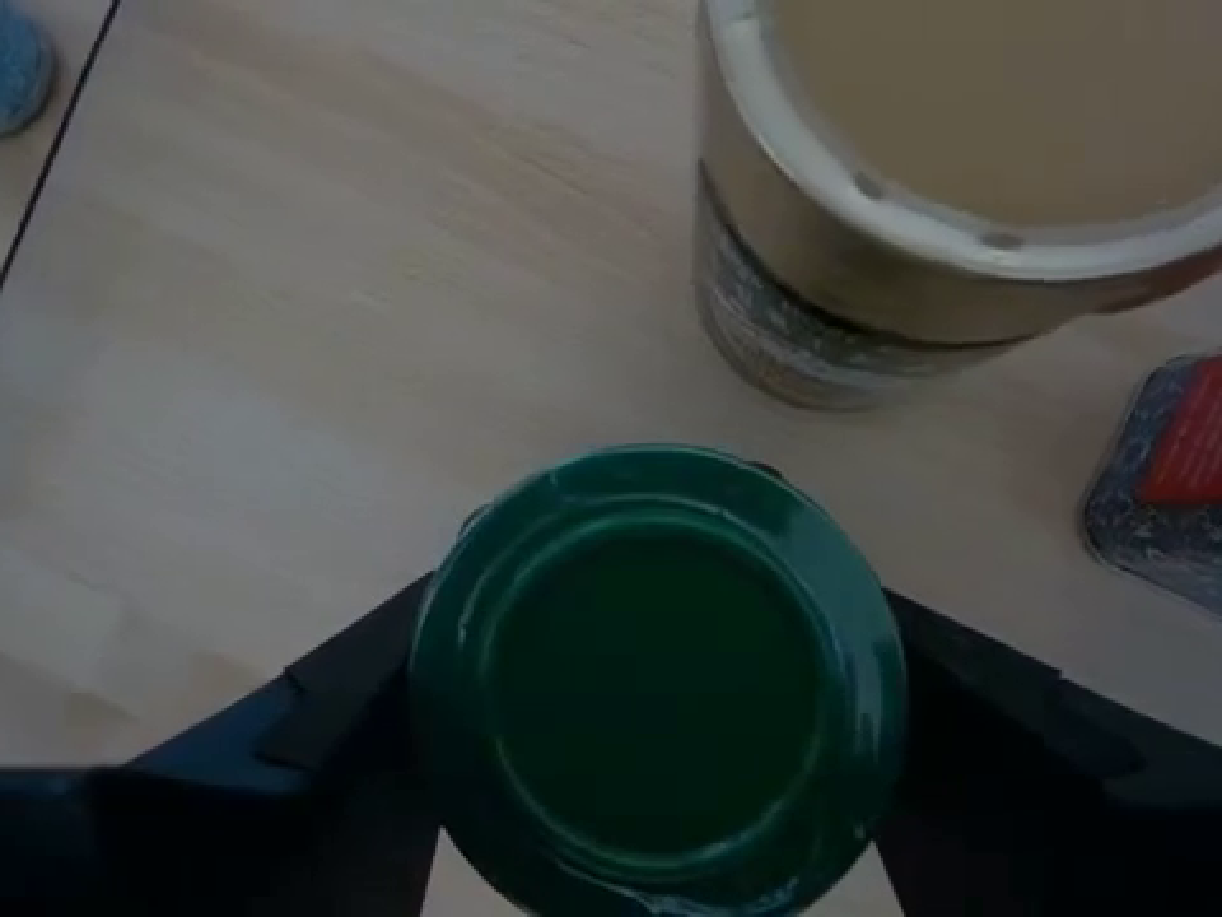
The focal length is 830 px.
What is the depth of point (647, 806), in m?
0.071
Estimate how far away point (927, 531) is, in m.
0.174
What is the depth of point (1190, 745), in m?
0.062
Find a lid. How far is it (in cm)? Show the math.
Location: (660, 673)
Endpoints: (411, 680), (902, 680)
Apparent size = 902 − 411 = 491 px
Real size ≈ 4.3 cm
Depth = focal length × real size ÷ apparent size = 830 × 4.3 ÷ 491 = 7.3 cm
